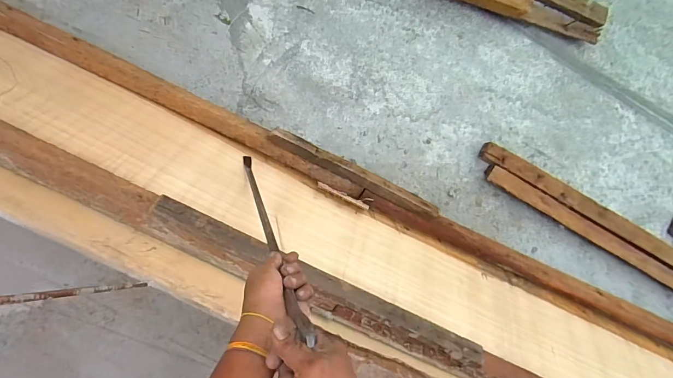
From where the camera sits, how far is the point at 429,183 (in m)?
1.18

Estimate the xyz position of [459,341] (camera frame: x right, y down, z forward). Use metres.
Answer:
(0.266, 0.330, 0.834)

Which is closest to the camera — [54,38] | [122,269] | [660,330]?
[122,269]

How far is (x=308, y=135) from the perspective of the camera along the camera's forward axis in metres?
1.13

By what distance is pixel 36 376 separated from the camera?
3.238ft

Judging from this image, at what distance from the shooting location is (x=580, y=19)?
1.23 m

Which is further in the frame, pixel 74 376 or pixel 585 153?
pixel 585 153

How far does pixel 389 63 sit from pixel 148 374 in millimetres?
1113

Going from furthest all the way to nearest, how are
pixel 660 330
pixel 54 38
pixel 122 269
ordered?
pixel 660 330, pixel 54 38, pixel 122 269

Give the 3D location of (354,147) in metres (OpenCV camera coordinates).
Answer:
(0.055, -0.124, 1.150)

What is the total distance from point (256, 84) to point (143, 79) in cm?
29.6

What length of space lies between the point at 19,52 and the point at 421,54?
108.2 centimetres

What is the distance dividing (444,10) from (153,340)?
130.6 centimetres

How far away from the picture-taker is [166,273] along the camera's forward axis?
0.72 metres

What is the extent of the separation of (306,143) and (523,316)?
768 millimetres

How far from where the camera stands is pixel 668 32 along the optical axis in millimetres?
1377

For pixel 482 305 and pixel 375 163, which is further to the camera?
pixel 375 163

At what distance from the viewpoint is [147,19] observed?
1.08 metres

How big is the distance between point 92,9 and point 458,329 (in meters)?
1.30

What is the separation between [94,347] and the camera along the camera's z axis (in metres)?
1.02

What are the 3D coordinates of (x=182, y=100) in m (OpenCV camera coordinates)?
(-0.406, -0.233, 1.014)

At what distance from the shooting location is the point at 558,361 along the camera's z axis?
1005 mm

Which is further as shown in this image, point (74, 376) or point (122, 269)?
point (74, 376)
